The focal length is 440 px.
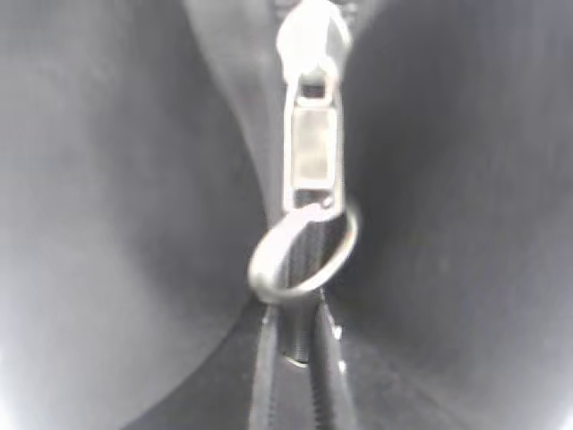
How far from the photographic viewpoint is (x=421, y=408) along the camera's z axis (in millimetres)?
66

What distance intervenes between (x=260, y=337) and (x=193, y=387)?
0.020m

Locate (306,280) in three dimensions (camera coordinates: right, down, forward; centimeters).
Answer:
(0.5, 2.0, 11.4)

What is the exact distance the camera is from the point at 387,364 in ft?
0.264

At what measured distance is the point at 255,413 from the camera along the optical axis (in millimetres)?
65

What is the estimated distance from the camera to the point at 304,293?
10.8cm

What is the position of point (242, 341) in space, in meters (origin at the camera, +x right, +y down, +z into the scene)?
(-0.009, 0.028, 0.087)

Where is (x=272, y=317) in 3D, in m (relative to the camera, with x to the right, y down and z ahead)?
(-0.004, 0.025, 0.097)

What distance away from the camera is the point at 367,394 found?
2.76 inches

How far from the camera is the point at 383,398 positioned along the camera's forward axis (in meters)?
0.069

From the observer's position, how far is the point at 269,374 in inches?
3.10

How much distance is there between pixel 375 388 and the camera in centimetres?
7.2

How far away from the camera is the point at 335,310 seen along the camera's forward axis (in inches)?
4.02
